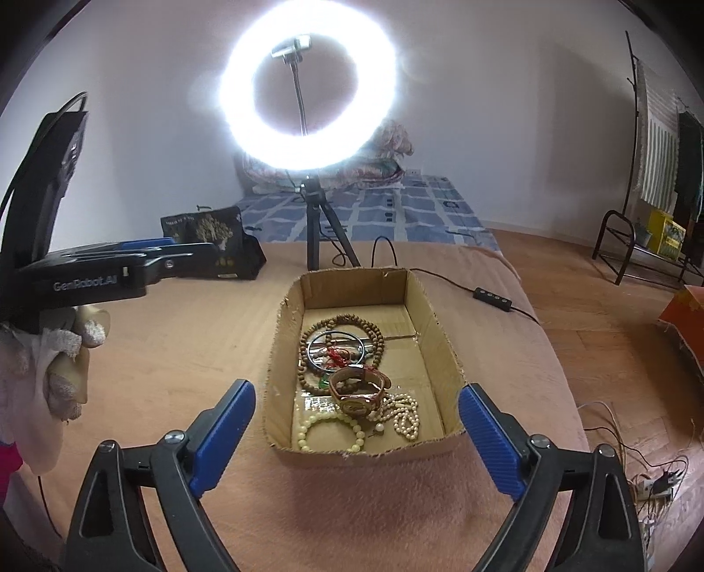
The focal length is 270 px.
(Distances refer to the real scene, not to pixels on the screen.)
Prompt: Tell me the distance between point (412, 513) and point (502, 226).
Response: 1.787 m

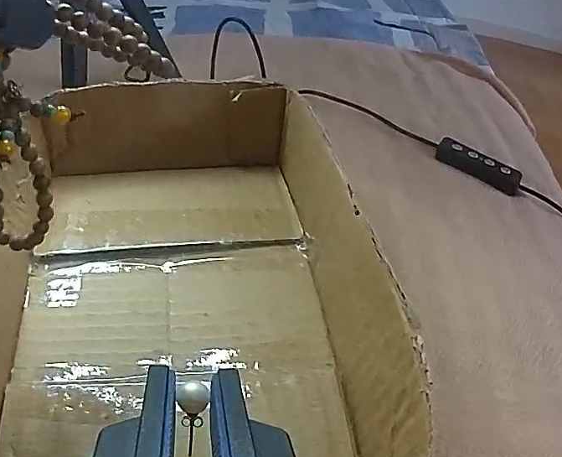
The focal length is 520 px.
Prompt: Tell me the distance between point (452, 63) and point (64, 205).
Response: 0.420 m

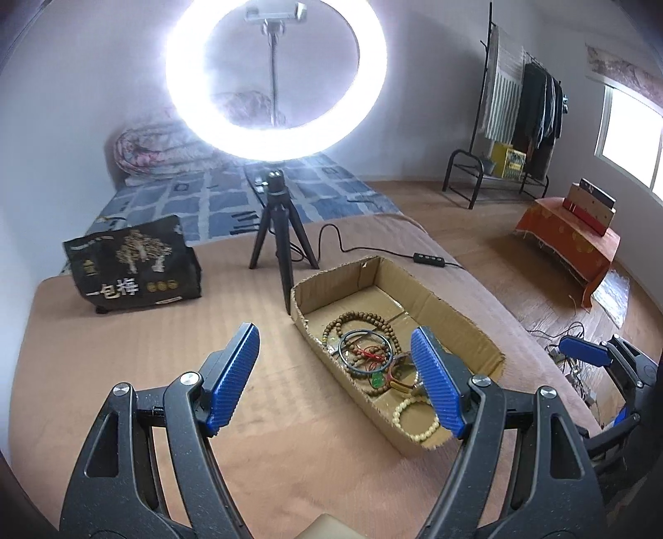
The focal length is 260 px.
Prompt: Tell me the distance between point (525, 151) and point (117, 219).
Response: 2.838 m

